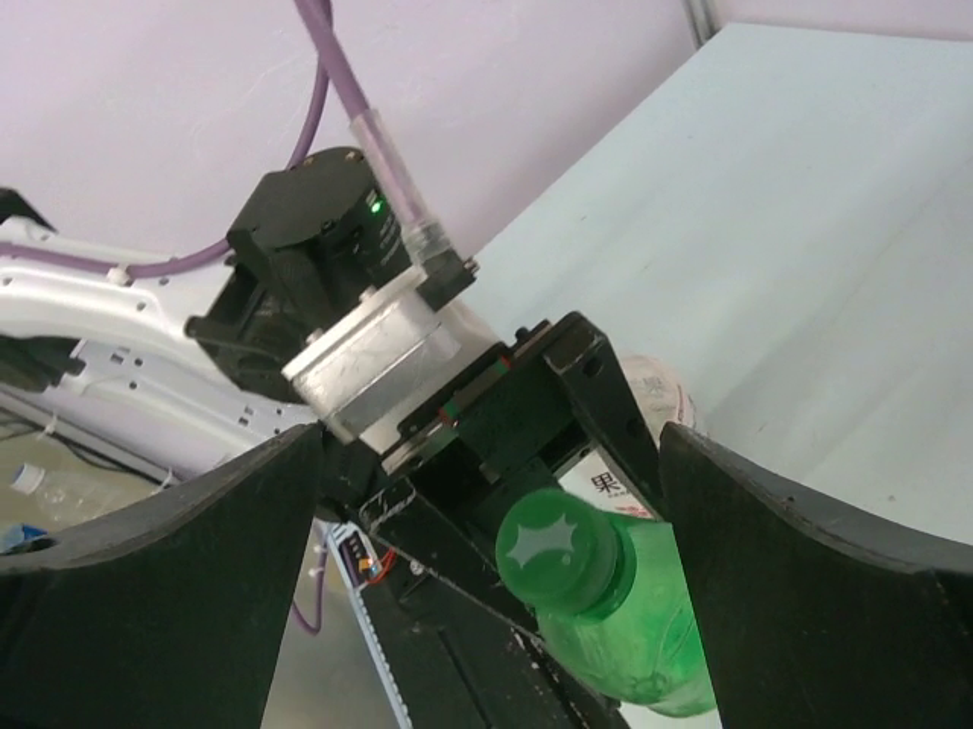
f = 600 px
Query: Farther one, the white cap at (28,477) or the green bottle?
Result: The white cap lies farther out.
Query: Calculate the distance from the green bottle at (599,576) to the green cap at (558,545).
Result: roughly 12 millimeters
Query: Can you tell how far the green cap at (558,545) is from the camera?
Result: 145 millimeters from the camera.
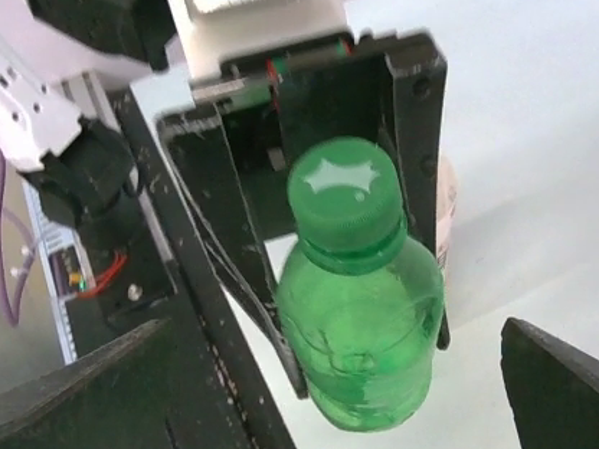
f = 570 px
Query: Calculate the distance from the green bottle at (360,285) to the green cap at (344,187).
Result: roughly 32 millimeters
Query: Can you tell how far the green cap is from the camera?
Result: 145 millimeters from the camera.
